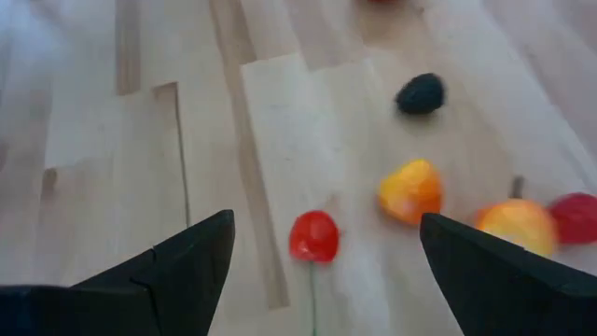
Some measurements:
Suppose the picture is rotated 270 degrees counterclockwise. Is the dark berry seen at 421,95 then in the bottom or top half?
bottom
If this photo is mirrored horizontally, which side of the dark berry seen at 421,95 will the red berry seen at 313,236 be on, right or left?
right
